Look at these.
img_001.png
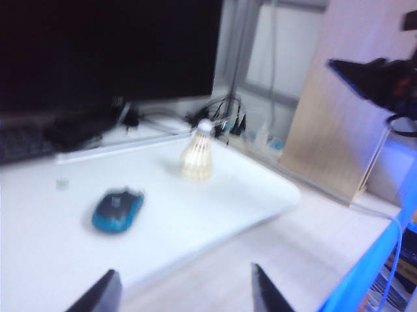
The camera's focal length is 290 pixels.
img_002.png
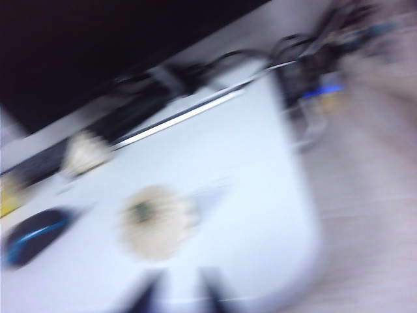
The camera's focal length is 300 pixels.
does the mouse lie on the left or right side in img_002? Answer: left
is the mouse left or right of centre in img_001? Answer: left
